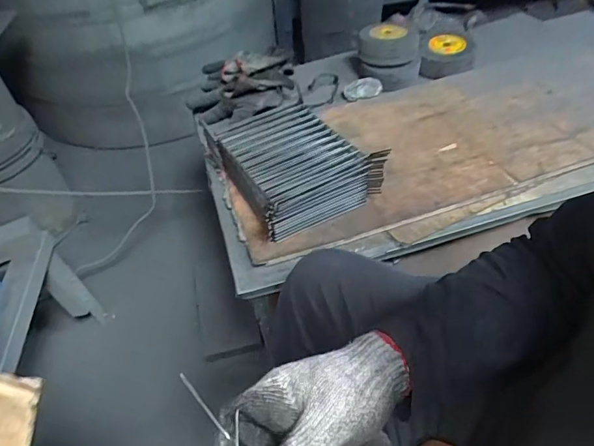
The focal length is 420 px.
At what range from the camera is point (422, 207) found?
2.424 ft

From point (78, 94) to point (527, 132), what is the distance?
139.2 centimetres

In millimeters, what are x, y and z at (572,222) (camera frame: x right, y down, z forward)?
(242, 0, 370)

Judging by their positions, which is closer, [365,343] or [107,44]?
[365,343]

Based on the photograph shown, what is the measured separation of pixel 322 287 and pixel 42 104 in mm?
1478

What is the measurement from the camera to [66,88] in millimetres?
1452

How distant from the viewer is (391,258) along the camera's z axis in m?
0.711

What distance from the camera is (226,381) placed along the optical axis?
3.426 feet

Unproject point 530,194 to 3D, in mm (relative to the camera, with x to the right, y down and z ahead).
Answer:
(425, -52, 766)

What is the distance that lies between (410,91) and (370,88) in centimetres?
9.7

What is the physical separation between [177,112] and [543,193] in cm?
119.7

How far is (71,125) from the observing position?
1593 millimetres

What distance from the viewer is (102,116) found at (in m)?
1.524

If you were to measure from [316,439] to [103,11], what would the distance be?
1.259 meters

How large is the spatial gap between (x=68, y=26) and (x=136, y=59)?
203 millimetres

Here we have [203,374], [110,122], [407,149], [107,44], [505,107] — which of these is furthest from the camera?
[110,122]

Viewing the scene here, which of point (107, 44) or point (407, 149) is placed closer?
point (407, 149)

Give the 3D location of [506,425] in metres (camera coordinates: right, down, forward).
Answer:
(0.166, 0.160, 0.333)

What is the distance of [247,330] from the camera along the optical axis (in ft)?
3.446

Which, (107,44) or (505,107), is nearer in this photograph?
(505,107)

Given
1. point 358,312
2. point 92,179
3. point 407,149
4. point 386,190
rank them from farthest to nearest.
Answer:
point 92,179 → point 407,149 → point 386,190 → point 358,312

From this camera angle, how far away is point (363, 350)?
13.60 inches

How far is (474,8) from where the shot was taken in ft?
7.609
